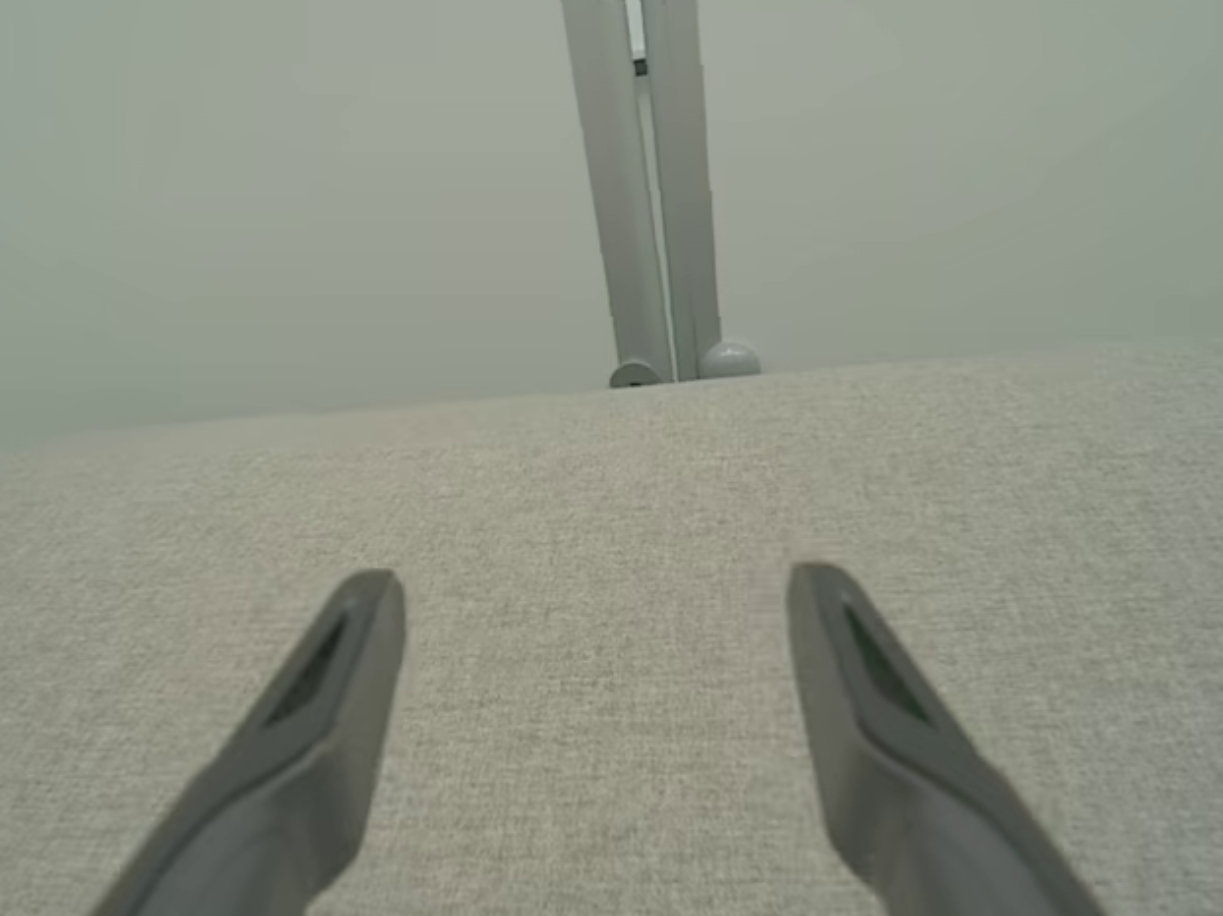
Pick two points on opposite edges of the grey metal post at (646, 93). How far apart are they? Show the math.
Actual span ≈ 7.7 cm
Endpoints: (575, 103), (703, 86)
Span in the image = √((703 - 575)² + (103 - 86)²) = 129 px
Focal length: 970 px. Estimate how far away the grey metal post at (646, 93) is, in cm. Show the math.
Distance from the camera = focal length · actual span / span in the image = 970 · 7.7 / 129 = 57.9 cm
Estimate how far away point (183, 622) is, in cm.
28.0
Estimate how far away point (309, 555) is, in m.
0.30
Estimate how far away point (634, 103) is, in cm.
58.5
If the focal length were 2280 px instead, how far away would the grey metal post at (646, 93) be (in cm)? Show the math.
Distance from the camera = focal length · actual span / span in the image = 2280 · 7.7 / 129 = 136.1 cm
